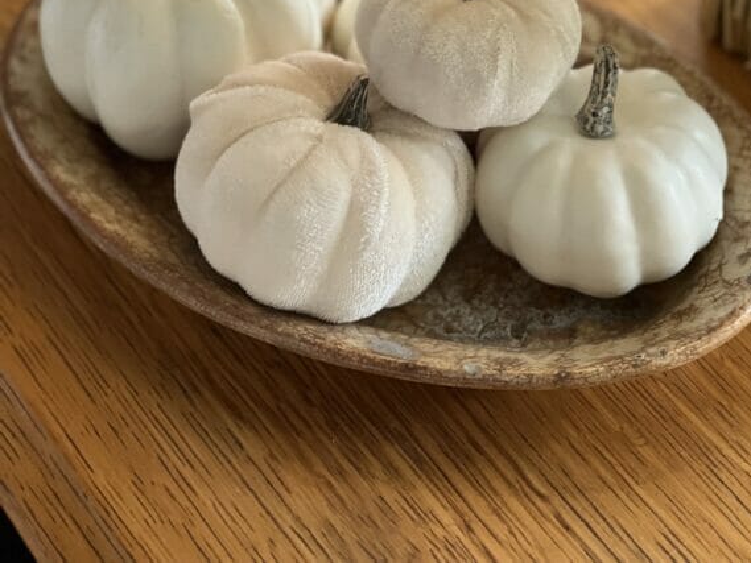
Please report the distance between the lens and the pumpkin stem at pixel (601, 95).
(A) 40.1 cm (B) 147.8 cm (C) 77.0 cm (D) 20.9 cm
(C)
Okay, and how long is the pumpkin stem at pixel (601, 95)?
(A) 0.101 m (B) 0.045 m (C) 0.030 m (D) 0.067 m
(C)
